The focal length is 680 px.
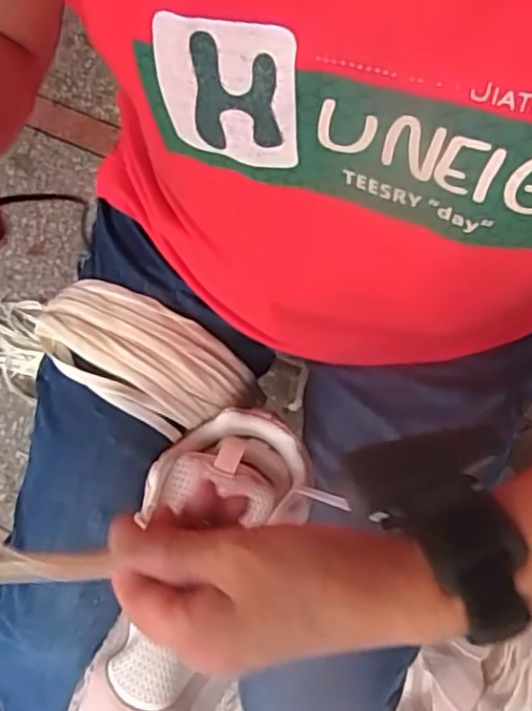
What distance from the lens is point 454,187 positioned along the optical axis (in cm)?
25.2

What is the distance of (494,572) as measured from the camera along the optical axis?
254 millimetres

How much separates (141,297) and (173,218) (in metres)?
0.086

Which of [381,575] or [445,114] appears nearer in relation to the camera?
[445,114]

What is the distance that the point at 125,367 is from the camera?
18.47 inches

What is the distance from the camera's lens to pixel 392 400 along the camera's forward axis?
18.56 inches

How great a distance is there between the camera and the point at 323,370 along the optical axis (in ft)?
1.642

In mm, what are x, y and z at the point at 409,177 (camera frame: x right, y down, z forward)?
(54, -67, 261)

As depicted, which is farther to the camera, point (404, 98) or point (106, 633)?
point (106, 633)

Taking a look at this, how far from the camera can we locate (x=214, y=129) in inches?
10.89

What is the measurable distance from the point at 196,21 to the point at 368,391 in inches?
11.66

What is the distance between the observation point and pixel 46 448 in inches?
18.41

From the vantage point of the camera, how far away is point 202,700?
45.2 cm

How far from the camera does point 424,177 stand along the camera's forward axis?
25.6 cm

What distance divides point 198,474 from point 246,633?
0.710 feet

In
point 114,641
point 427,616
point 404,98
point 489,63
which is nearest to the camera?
point 489,63

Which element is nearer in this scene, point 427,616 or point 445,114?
point 445,114

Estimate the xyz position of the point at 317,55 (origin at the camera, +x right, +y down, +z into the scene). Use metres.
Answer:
(0.017, -0.102, 0.233)

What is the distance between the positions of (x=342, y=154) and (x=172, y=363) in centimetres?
24.6

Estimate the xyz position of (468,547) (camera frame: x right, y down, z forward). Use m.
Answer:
(0.076, 0.073, 0.264)

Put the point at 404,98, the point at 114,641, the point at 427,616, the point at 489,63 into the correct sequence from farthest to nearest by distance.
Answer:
the point at 114,641, the point at 427,616, the point at 404,98, the point at 489,63

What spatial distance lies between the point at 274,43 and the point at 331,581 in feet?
0.638

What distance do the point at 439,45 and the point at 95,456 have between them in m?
0.341
